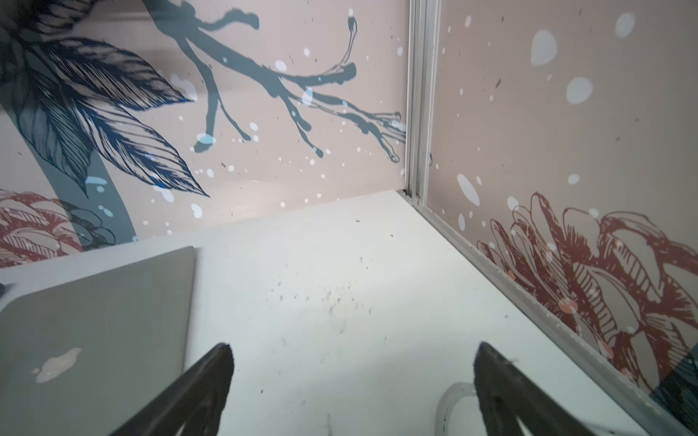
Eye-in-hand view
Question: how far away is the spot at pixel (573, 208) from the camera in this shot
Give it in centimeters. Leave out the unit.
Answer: 28.2

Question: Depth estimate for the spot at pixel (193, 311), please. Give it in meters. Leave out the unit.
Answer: 0.294

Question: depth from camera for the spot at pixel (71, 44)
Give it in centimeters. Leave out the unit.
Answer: 35.2

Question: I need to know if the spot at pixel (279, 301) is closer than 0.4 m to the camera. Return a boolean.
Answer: true

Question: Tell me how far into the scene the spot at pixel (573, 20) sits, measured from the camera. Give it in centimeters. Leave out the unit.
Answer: 24.8

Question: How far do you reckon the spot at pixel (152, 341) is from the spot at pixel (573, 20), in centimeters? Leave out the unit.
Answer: 52.6

